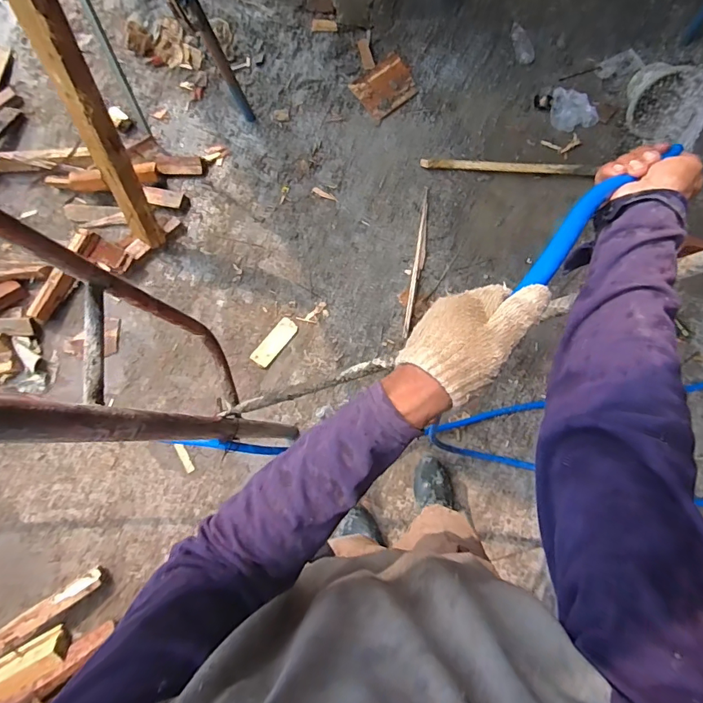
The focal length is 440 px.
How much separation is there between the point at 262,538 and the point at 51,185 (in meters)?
1.858

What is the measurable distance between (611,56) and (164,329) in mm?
2018

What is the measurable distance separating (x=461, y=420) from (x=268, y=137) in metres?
1.300

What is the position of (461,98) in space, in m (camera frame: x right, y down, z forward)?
(0.450, -1.027, 1.654)

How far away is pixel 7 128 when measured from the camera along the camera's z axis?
184.4cm

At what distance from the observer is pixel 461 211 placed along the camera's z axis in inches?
61.15

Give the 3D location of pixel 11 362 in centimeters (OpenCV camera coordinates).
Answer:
(-113.8, 2.0, 162.0)

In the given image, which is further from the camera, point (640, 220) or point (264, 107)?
point (264, 107)

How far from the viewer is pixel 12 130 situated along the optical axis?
1853mm

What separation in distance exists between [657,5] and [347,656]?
8.302ft

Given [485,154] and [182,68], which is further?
[182,68]

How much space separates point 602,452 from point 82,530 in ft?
5.321

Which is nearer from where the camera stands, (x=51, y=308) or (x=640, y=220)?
(x=640, y=220)

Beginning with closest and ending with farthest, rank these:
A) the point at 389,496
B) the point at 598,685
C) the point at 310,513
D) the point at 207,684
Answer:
the point at 598,685
the point at 207,684
the point at 310,513
the point at 389,496

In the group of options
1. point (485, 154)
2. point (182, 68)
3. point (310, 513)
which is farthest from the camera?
point (182, 68)

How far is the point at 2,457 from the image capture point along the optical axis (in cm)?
159.9

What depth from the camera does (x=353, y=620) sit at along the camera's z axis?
1.212 feet

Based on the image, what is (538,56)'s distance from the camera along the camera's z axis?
1.631 meters

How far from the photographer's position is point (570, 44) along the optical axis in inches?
68.22

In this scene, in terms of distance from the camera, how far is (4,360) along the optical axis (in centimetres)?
161.9

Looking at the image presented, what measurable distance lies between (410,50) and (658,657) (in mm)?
2075

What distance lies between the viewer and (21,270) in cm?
161.1

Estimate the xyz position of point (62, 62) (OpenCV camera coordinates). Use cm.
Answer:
(-70.2, -71.3, 107.0)
